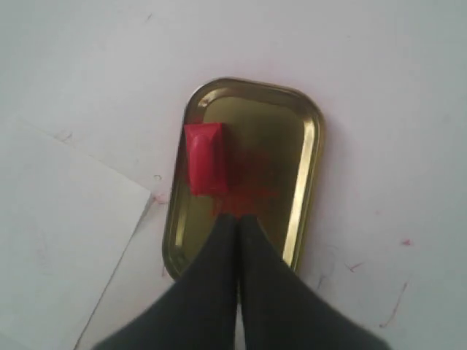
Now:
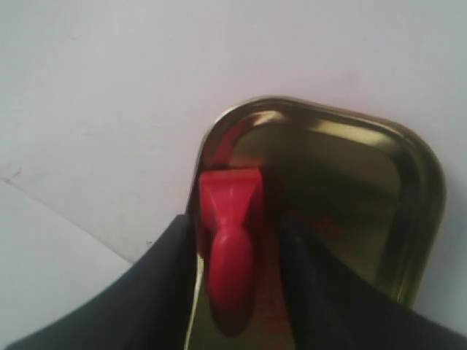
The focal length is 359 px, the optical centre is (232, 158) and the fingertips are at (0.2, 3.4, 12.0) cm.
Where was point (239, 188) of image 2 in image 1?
[207, 128]
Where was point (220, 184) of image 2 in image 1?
[195, 127]
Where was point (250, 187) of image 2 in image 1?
[213, 128]
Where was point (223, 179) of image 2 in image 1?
[196, 123]
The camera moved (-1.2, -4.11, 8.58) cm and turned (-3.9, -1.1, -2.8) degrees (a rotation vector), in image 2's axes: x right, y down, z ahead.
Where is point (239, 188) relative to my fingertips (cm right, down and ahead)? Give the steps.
Same point in image 1: (207, 128)
Lens distortion: small
Without the rotation = (207, 128) rotated by (3.9, 1.1, 2.8) degrees = (216, 102)
Shift in y = 102 − 188 = -86 px
Pixels from centre = 102 − 158 = -56 px
Depth = (focal length × move down − pixels from centre × move ahead) ÷ shift = (359 × (-4.11) − (-56) × 8.58) ÷ (-86) = (-1475.49 − (-480.48)) ÷ (-86) = -995.01 ÷ (-86) = 11.6 cm
Right of the camera = (x − centre x) × depth ÷ focal length = (239 − 232) × 11.6 ÷ 359 = 0.2 cm
Down from the camera = (y − centre y) × depth ÷ focal length = (188 − 158) × 11.6 ÷ 359 = 1.0 cm
From the fingertips = (right, down, depth) − fingertips = (0.2, 1.0, 11.6) − (0.2, 3.4, 12.0) = (0.0, -2.4, -0.4) cm
If I closed now, would that point be between the fingertips? no
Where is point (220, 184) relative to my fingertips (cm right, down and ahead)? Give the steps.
Same point in image 1: (195, 127)
Lens distortion: small
Without the rotation = (195, 127) rotated by (3.9, 1.1, 2.8) degrees = (204, 101)
Shift in y = 101 − 184 = -83 px
Pixels from centre = 101 − 158 = -57 px
Depth = (focal length × move down − pixels from centre × move ahead) ÷ shift = (359 × (-4.11) − (-57) × 8.58) ÷ (-83) = (-1475.49 − (-489.06)) ÷ (-83) = -986.43 ÷ (-83) = 11.9 cm
Right of the camera = (x − centre x) × depth ÷ focal length = (220 − 232) × 11.9 ÷ 359 = -0.4 cm
Down from the camera = (y − centre y) × depth ÷ focal length = (184 − 158) × 11.9 ÷ 359 = 0.9 cm
From the fingertips = (right, down, depth) − fingertips = (-0.4, 0.9, 11.9) − (0.2, 3.4, 12.0) = (-0.6, -2.5, -0.1) cm
If I closed now, would that point be between the fingertips? no
